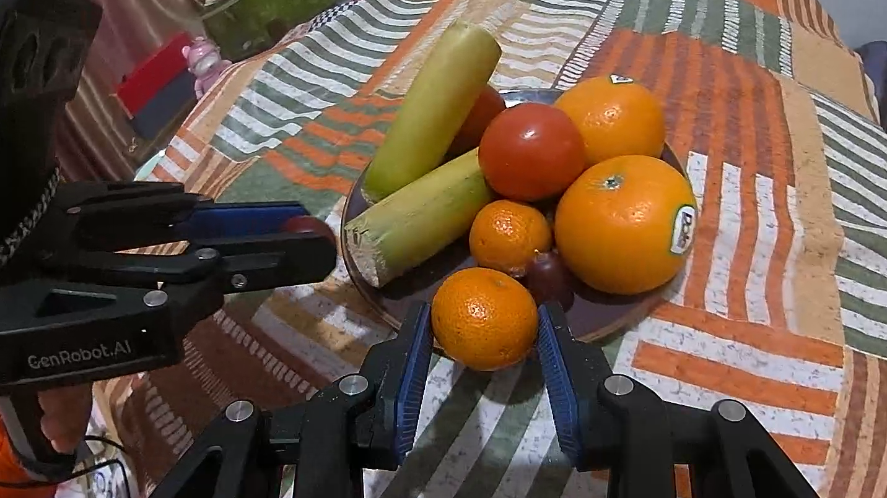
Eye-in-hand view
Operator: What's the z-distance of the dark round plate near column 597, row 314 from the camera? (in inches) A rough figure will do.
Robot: 6 in.
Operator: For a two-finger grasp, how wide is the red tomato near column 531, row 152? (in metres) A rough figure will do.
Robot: 0.05 m.
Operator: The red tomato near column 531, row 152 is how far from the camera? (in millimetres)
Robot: 156 mm.
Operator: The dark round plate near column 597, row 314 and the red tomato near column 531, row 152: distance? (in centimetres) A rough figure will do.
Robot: 7 cm.
